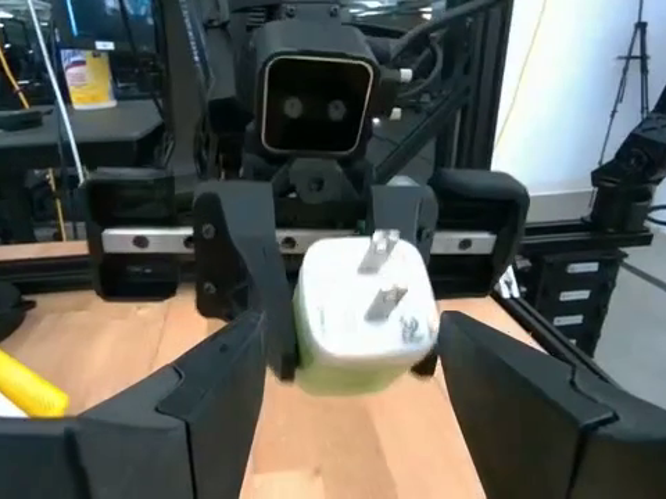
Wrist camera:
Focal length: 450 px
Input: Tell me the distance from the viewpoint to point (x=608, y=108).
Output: approximately 330.6 cm
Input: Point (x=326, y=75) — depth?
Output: approximately 18.1 cm
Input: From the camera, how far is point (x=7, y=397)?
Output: approximately 32.8 cm
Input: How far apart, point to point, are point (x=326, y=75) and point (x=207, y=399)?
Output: approximately 15.0 cm
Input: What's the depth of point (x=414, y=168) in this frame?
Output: approximately 59.2 cm
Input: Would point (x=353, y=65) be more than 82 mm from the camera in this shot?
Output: yes
